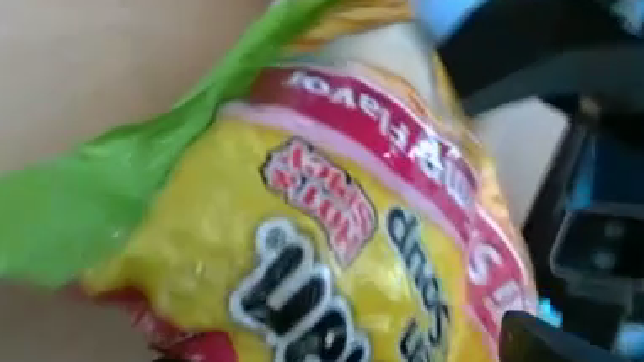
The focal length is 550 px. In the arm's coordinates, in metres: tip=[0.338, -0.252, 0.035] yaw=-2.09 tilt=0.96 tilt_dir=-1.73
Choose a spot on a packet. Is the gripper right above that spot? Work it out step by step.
Packet: at (348, 339)
Spot straight below the gripper: (375, 331)
Gap right in the image ≈ -0.024 m
Gap up in the image ≈ 0.004 m
Image right, in the arm's axes = (cos(yaw), sin(yaw)) = (cos(-2.09), sin(-2.09)) = (-0.496, -0.868)
Image up, in the arm's axes = (-sin(yaw), cos(yaw)) = (0.868, -0.496)
Move = gap right · image right + gap up · image up = -0.024 · (-0.496, -0.868) + 0.004 · (0.868, -0.496) = (0.015, 0.019) m
Target = tip + move = (0.338, -0.252) + (0.015, 0.019) = (0.353, -0.233) m
Distance to move = √(0.015² + 0.019²) = 0.024 m
Lined up (within 0.02 m)? 0.024 ≥ 0.02, so no
